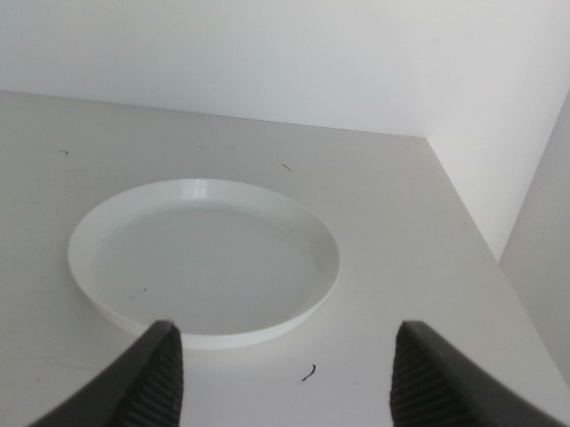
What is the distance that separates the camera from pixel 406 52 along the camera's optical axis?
59.3 centimetres

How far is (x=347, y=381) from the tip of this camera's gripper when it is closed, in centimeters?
20.5

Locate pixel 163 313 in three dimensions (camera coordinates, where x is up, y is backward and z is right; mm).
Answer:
(-63, -335, -76)

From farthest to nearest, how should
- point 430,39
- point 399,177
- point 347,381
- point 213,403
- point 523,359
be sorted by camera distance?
point 430,39 → point 399,177 → point 523,359 → point 347,381 → point 213,403

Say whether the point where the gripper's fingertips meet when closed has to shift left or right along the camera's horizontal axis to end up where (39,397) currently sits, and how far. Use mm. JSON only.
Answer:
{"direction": "left", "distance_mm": 127}

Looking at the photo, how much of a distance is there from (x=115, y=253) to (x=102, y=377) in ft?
1.003

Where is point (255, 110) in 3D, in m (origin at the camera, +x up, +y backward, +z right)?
(0.121, -0.630, -0.034)

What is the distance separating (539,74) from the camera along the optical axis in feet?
1.993

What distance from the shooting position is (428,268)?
1.363ft

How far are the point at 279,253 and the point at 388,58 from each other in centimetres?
30.1

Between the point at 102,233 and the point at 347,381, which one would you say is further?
the point at 102,233

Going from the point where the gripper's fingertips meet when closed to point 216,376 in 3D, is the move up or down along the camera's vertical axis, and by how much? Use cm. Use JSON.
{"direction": "down", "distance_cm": 6.0}

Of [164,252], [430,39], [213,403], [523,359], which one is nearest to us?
[213,403]

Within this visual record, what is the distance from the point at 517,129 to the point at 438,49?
0.466 feet

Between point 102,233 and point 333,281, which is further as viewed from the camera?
point 102,233

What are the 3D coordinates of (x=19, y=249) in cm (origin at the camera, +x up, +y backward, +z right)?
(-2.5, -37.2, -18.6)

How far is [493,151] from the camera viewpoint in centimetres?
65.8

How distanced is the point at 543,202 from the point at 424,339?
617 millimetres

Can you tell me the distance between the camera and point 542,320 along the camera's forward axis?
0.638m

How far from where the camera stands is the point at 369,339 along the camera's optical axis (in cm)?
34.0

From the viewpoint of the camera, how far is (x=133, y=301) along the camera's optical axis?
1.113ft

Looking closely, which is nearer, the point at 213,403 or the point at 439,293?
the point at 213,403

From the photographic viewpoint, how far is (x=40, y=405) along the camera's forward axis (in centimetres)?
26.9

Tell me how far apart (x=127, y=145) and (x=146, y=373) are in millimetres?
478

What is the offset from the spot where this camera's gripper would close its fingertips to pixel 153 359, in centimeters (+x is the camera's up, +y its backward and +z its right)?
(0.6, 2.6, -2.5)

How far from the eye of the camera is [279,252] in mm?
406

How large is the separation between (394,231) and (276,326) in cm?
17.7
